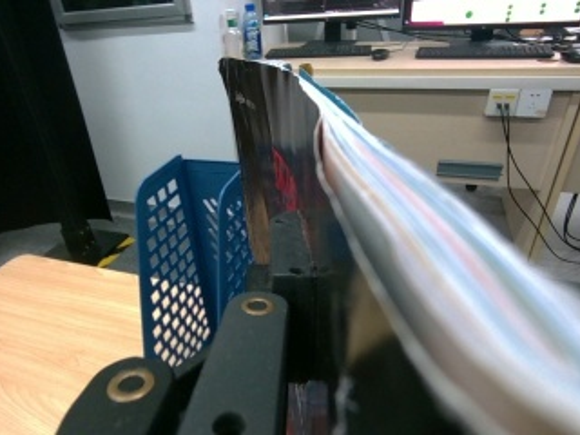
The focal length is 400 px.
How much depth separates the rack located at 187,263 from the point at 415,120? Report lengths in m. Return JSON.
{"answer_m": 0.96}
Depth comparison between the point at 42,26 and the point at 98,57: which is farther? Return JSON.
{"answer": "point at 98,57"}
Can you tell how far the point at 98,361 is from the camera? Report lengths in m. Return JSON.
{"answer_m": 0.52}
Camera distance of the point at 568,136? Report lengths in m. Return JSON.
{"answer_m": 1.30}
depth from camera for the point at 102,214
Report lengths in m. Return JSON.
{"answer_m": 1.74}
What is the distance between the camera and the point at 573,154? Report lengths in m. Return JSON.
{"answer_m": 1.32}
